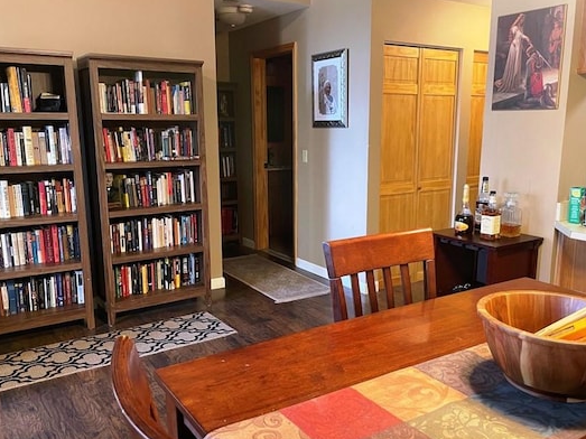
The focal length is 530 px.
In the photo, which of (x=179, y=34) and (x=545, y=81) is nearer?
(x=545, y=81)

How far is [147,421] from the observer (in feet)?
2.14

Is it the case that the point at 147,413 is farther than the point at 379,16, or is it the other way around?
the point at 379,16

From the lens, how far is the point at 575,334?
1021mm

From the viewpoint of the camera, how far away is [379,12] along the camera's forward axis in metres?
3.88

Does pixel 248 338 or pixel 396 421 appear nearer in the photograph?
pixel 396 421

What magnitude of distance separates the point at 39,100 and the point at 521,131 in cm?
279

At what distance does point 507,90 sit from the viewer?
113 inches

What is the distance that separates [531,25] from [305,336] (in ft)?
7.28

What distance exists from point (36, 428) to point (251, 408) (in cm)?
179

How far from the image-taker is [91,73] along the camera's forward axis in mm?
3272

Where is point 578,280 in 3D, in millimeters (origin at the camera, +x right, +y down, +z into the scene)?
(1454, 311, 2659)

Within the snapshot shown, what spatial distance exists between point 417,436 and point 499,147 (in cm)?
239

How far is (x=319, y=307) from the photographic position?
3.91 meters

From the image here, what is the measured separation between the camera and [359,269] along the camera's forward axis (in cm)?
165

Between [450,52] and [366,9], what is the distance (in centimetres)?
92

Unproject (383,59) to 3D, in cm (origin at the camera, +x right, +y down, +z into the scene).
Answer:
(68, -120, 398)

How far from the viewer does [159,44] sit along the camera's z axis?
383cm

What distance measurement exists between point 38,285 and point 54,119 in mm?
1060

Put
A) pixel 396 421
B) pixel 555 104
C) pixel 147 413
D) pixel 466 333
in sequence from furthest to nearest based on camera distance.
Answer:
pixel 555 104 → pixel 466 333 → pixel 396 421 → pixel 147 413

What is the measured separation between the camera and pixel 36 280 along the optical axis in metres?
3.39

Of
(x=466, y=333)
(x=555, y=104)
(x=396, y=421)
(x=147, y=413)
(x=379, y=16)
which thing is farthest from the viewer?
(x=379, y=16)

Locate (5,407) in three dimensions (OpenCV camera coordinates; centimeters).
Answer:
(-137, 89, 251)
